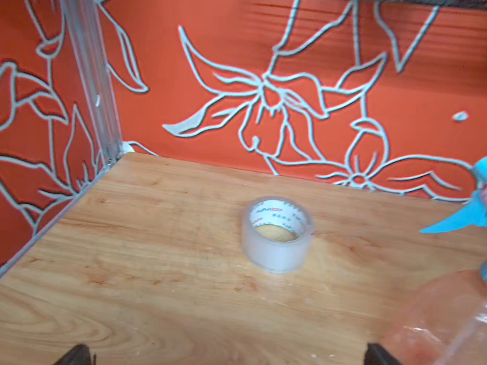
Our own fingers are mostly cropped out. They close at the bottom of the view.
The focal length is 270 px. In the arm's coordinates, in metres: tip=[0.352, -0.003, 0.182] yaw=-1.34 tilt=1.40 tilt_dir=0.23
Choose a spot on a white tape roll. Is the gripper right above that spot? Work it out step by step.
White tape roll: at (277, 256)
Going straight down, the gripper lands: below the image
Offset right in the image ~ 0.064 m
Offset up in the image ~ 0.177 m
Image right, in the arm's axes = (cos(yaw), sin(yaw)) = (cos(-1.34), sin(-1.34)) = (0.229, -0.973)
Image up, in the arm's axes = (-sin(yaw), cos(yaw)) = (0.973, 0.229)
Move = offset right * image right + offset up * image up = 0.064 * (0.229, -0.973) + 0.177 * (0.973, 0.229) = (0.187, -0.022) m
New position = tip + move = (0.352, -0.003) + (0.187, -0.022) = (0.539, -0.025) m
Length of the move = sqrt(0.187**2 + (-0.022)**2) = 0.188 m
Lined up (within 0.02 m)? 0.188 >= 0.02, so no
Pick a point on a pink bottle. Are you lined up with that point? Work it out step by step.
Pink bottle: at (459, 335)
Going straight down, the gripper lands: below the image
Offset right in the image ~ 0.181 m
Offset up in the image ~ 0.063 m
Image right, in the arm's axes = (cos(yaw), sin(yaw)) = (cos(-1.34), sin(-1.34)) = (0.229, -0.973)
Image up, in the arm's axes = (-sin(yaw), cos(yaw)) = (0.973, 0.229)
Move = offset right * image right + offset up * image up = 0.181 * (0.229, -0.973) + 0.063 * (0.973, 0.229) = (0.103, -0.162) m
New position = tip + move = (0.352, -0.003) + (0.103, -0.162) = (0.455, -0.165) m
Length of the move = sqrt(0.103**2 + (-0.162)**2) = 0.192 m
Lined up (within 0.02 m)? 0.192 >= 0.02, so no
